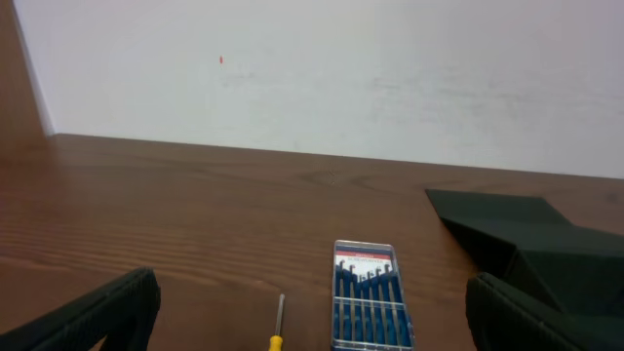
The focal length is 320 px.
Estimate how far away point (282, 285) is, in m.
0.33
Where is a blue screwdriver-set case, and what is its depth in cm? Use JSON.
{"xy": [371, 322], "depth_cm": 28.0}
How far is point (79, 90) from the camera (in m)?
0.61
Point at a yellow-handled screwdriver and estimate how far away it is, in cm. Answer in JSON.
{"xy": [278, 331], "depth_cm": 28.1}
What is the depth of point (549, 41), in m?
0.51
